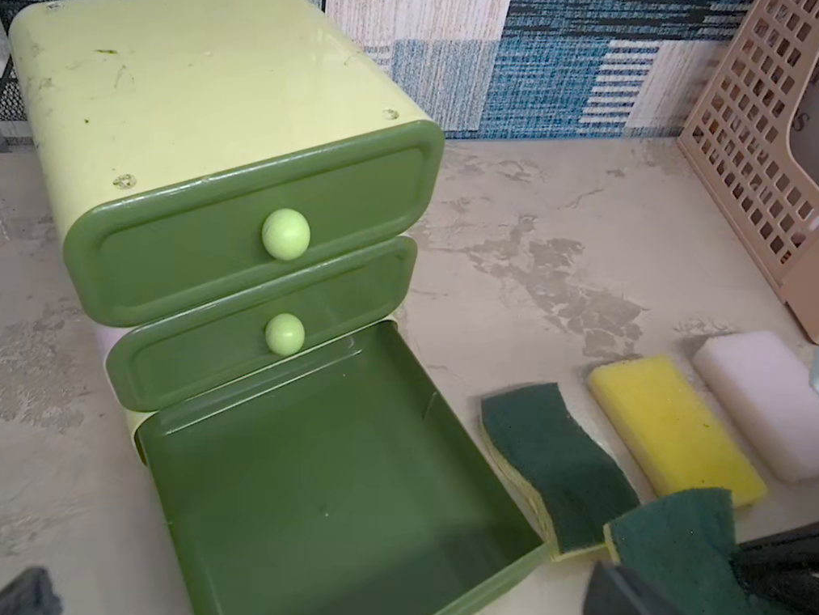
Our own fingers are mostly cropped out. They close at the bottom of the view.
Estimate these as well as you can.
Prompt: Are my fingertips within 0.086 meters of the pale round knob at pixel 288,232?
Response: no

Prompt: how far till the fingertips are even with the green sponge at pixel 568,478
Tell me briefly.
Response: That'd be 0.215 meters.

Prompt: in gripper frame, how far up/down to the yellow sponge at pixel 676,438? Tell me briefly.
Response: It's 0.186 meters down.

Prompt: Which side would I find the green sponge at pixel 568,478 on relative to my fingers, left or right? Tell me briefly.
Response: I'd say right.

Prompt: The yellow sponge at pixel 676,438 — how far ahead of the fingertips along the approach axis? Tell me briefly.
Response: 0.250 meters in the pointing direction.

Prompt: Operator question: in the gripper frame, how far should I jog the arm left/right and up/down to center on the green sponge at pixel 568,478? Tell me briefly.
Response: Move the gripper 0.163 meters right and 0.189 meters down.

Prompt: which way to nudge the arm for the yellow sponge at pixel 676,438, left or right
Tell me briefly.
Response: Right!

